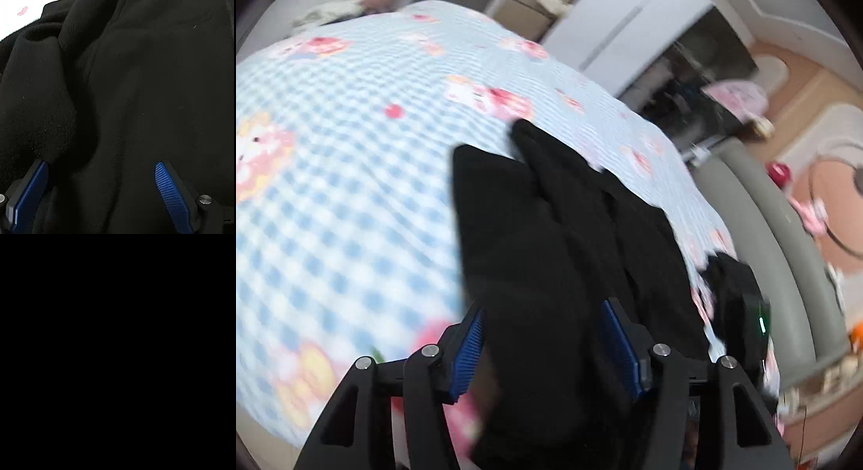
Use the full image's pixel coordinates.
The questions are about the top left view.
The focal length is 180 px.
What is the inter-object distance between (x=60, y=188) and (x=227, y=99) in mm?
145

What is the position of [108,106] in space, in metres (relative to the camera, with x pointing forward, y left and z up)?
(0.142, 0.007, 0.008)

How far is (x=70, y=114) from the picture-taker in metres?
0.13

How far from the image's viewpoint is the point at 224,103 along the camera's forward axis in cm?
12.8

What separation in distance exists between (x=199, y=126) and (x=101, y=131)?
0.241 feet

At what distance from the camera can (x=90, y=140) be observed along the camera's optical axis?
0.14 m

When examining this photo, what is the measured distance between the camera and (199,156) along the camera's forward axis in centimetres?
12.0

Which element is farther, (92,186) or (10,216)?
(92,186)

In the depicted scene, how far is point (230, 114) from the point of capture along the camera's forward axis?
0.12 meters

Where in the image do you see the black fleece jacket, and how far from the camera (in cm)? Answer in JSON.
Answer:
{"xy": [161, 69], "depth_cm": 14.6}

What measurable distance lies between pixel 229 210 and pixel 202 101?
8.6cm

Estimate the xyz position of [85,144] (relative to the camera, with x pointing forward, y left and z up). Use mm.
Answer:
(133, 23, -20)

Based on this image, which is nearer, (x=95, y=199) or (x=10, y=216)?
(x=10, y=216)

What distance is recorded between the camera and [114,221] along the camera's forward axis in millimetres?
113

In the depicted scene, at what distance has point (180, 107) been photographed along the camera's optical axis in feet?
0.44

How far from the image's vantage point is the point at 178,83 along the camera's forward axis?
13.9cm

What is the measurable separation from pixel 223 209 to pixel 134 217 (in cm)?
6.2
